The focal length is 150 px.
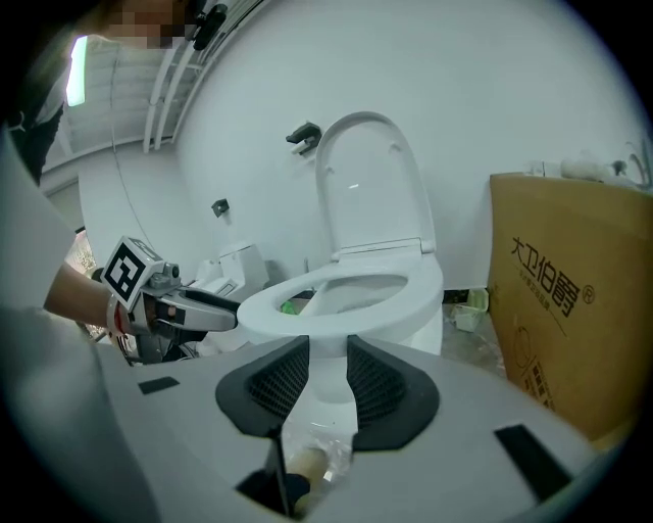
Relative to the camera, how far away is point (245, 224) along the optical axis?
4.182ft

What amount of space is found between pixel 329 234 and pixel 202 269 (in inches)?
63.76

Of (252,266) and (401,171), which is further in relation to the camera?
(252,266)

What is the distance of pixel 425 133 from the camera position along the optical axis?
48.1 cm

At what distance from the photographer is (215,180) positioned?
1.23 metres

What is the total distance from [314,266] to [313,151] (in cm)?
72.9

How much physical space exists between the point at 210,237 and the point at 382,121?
7.184 ft

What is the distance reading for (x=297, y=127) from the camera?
65.4 centimetres

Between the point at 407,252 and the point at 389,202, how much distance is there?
0.18m

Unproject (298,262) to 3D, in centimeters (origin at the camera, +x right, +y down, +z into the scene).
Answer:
(-22.1, 1.0, 115.8)

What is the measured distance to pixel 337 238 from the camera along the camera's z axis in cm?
61.9

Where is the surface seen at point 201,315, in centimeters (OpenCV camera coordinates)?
(-14.4, 6.2, 14.3)

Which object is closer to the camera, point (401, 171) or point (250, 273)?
point (401, 171)

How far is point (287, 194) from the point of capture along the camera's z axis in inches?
37.24

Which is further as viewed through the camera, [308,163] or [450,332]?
[308,163]

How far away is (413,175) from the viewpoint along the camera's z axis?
40.9 cm

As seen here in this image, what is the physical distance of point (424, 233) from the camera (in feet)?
1.45

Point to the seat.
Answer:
(306,312)
